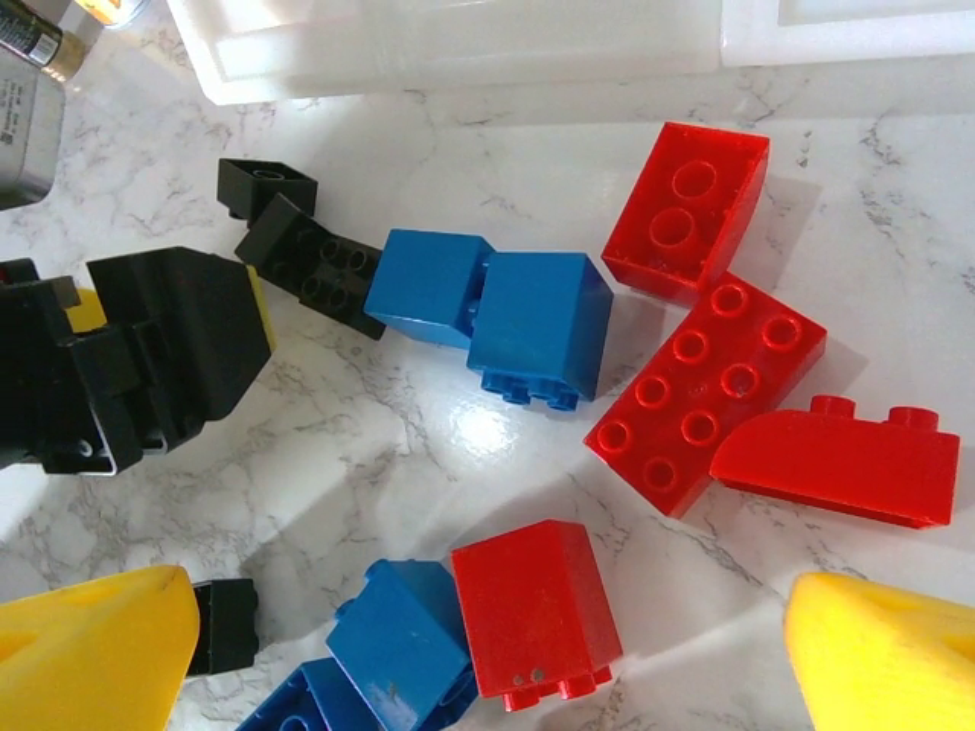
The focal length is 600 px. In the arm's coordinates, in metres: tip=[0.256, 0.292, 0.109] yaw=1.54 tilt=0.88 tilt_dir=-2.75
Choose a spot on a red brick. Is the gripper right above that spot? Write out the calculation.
Red brick: pixel (532, 609)
Where the gripper would land: (637, 595)
Gap right in the image ~ -0.020 m
Gap up in the image ~ -0.004 m
Image right, in the arm's axes = (cos(yaw), sin(yaw)) = (cos(1.54), sin(1.54)) = (0.031, 1.000)
Image up, in the arm's axes = (-sin(yaw), cos(yaw)) = (-1.000, 0.031)
Move = gap right * image right + gap up * image up = -0.020 * (0.031, 1.000) + (-0.004) * (-1.000, 0.031) = (0.003, -0.020) m
Goal = tip + move = (0.256, 0.292) + (0.003, -0.020) = (0.259, 0.272) m
Length of the move = sqrt(0.003**2 + (-0.020)**2) = 0.02022 m
Lined up (within 0.02 m)? 0.02022 >= 0.02, so no
